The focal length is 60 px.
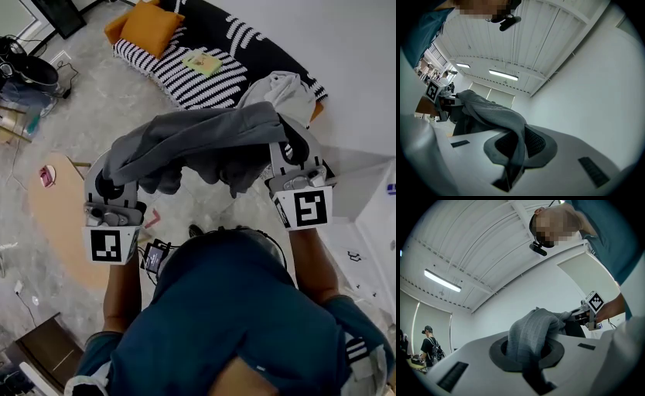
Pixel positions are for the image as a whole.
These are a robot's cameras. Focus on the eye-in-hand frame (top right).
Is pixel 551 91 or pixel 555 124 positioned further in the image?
pixel 551 91

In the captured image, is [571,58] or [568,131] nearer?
[568,131]

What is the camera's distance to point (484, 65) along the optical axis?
6.992 ft

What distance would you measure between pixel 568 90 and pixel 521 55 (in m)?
1.492

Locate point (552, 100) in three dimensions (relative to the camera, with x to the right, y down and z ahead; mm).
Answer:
(764, 91, 1392)

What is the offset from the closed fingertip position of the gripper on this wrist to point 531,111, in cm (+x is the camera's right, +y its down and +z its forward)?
(43.6, 71.0, 283.4)

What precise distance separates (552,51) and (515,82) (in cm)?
209.1

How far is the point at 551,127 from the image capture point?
1.084 metres

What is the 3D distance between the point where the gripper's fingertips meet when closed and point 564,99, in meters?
1.190

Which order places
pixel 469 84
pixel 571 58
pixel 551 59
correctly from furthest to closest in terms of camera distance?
pixel 469 84
pixel 551 59
pixel 571 58

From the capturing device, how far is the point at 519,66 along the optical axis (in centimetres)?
182.1

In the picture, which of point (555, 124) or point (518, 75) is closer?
point (555, 124)

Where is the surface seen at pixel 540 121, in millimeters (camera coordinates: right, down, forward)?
(542, 762, 1640)

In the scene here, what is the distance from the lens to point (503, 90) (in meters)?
3.494

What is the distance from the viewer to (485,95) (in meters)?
3.351

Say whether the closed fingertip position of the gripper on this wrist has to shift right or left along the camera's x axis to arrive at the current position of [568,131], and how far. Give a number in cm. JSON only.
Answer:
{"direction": "right", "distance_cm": 69.1}

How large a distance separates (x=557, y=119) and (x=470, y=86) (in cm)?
513.9

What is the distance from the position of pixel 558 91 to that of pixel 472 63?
372.4cm

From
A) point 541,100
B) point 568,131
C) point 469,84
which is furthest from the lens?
point 469,84

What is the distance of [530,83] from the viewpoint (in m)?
2.600

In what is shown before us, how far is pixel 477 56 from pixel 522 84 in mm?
2362

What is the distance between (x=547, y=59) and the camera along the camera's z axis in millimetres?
1330

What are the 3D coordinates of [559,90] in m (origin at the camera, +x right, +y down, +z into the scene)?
(0.843, -0.138, 1.186)

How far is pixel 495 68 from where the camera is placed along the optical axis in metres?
2.244

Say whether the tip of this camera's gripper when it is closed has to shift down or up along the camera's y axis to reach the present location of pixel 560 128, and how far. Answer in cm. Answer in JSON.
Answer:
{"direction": "down", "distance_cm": 51.8}

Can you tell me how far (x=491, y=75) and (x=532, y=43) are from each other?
2.630m

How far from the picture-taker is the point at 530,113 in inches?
117.85
